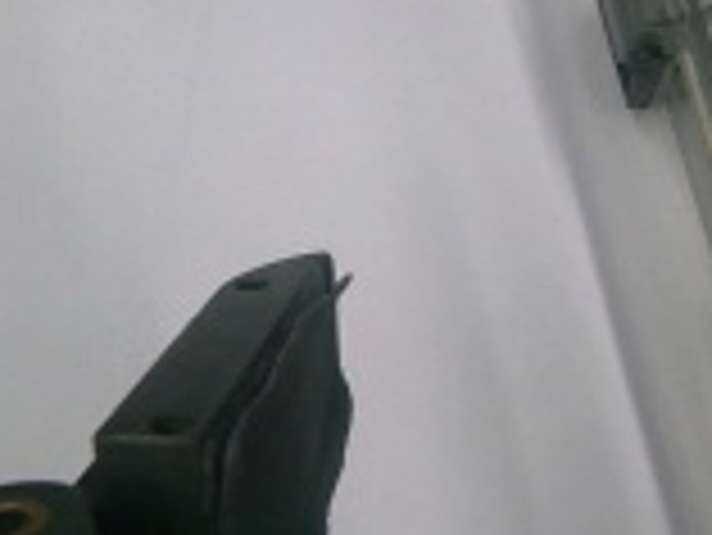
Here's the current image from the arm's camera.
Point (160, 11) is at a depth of 0.211 m.
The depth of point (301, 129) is 0.201 m.
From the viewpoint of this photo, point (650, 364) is 0.182 m away.
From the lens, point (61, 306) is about 0.200 m away.
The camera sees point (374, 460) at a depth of 0.185 m.
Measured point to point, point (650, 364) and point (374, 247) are 0.058 m apart.
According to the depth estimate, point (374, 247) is 0.194 m from the camera.
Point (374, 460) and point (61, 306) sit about 0.067 m from each other.
